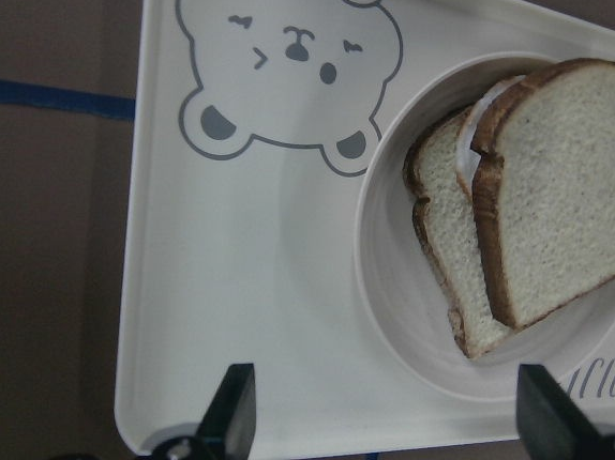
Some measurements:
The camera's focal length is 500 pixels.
In the wrist camera image, what side-to-side and up-down translation aligns the tool tip with the bread at 559,186?
[a] right by 10.3 centimetres / down by 5.6 centimetres
[b] left by 10.3 centimetres / down by 5.6 centimetres
[c] right by 10.3 centimetres / up by 5.6 centimetres
[d] left by 10.3 centimetres / up by 5.6 centimetres
c
Estimate depth: the bread at 559,186.
[a] 14.5 centimetres
[b] 7.9 centimetres
[c] 4.3 centimetres
[d] 26.6 centimetres
d
